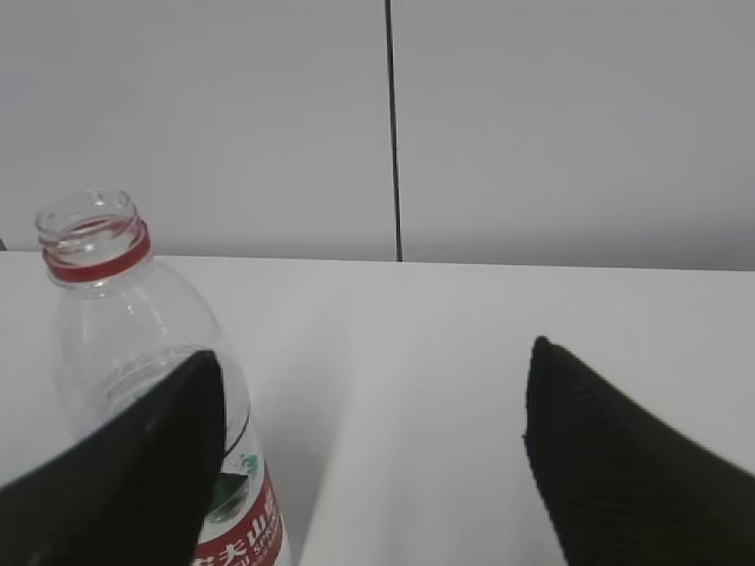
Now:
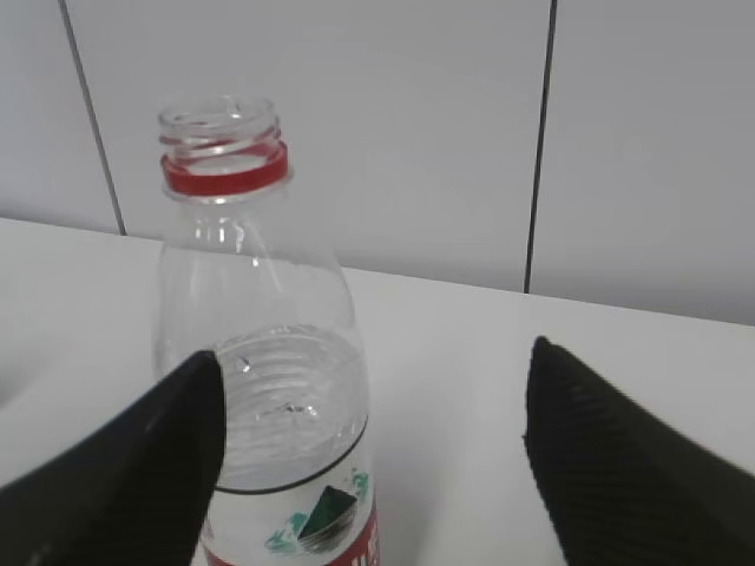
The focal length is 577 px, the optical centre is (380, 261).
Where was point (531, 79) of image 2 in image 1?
[376, 78]
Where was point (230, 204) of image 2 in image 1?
[108, 284]
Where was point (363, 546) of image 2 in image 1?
[261, 509]
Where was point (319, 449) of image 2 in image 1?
hidden
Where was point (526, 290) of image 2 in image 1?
[399, 259]
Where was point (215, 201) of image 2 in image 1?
[95, 284]
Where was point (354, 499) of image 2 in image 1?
[246, 476]
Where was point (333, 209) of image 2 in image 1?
[213, 204]
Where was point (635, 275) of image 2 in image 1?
[484, 236]
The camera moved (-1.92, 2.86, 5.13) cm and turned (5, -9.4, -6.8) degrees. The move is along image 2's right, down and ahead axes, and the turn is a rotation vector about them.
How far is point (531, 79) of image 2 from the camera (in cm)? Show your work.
Same point in image 1: (376, 78)
Lens distortion: small
With the camera's turn undone = (376, 78) rotated by (-5, 9.4, 6.8) degrees = (489, 136)
Disparity in y = 136 - 79 = 57 px
Pixels from centre = 136 - 261 = -125 px
Depth = (focal length × move down - pixels from centre × move ahead) / disparity = (577 × 2.86 - (-125) × 5.13) / 57 = (1650.22 - (-641.25)) / 57 = 2291.47 / 57 = 40.2 cm
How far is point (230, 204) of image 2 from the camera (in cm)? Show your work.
Same point in image 1: (108, 284)
Lens distortion: small
With the camera's turn undone = (108, 284) rotated by (-5, 9.4, 6.8) degrees = (212, 307)
Disparity in y = 307 - 204 = 103 px
Pixels from centre = 307 - 261 = 46 px
Depth = (focal length × move down - pixels from centre × move ahead) / disparity = (577 × 2.86 - 46 × 5.13) / 103 = (1650.22 - 235.98) / 103 = 1414.24 / 103 = 13.7 cm
